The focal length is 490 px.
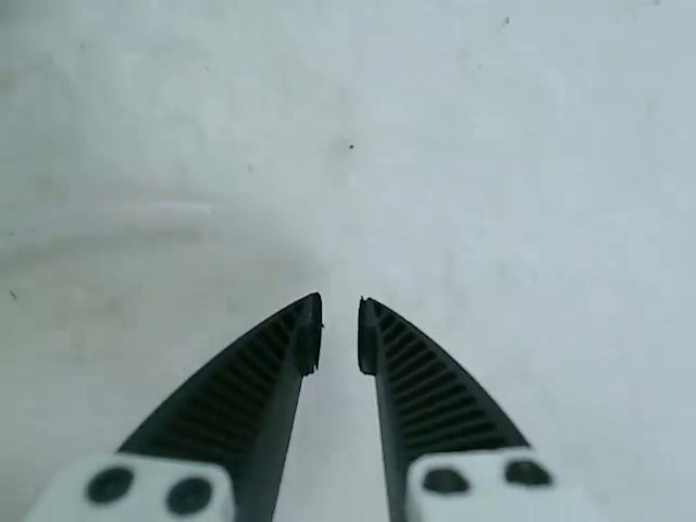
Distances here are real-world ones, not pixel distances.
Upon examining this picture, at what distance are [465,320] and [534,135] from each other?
6.9cm

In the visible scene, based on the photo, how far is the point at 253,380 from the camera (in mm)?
103

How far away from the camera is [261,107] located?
159 mm

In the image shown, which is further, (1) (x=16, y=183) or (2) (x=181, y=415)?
(1) (x=16, y=183)

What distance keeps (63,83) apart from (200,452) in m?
0.131

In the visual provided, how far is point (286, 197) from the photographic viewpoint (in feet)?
0.544

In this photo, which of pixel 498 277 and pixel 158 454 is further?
pixel 498 277

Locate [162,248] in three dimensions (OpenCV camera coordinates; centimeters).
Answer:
(-6.6, -0.4, 16.5)

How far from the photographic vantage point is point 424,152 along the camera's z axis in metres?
0.167

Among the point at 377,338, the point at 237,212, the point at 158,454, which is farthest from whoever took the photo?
the point at 237,212

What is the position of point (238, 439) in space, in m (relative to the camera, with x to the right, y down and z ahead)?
(-0.022, 0.032, 0.088)

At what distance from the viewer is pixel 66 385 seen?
0.170m

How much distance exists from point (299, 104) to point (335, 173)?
2.5 cm

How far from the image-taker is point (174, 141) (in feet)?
0.521

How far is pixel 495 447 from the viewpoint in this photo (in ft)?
0.282

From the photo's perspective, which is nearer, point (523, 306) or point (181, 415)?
point (181, 415)

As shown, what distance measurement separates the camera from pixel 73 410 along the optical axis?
0.171 metres

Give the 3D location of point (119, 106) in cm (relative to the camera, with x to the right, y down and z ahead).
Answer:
(-7.6, -4.9, 15.7)

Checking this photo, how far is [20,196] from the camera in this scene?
0.522ft

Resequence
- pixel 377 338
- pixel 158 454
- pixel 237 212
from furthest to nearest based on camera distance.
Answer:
1. pixel 237 212
2. pixel 377 338
3. pixel 158 454

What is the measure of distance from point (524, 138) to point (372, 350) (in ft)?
0.316

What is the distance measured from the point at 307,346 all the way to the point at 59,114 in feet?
0.366

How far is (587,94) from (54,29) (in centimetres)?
17.3
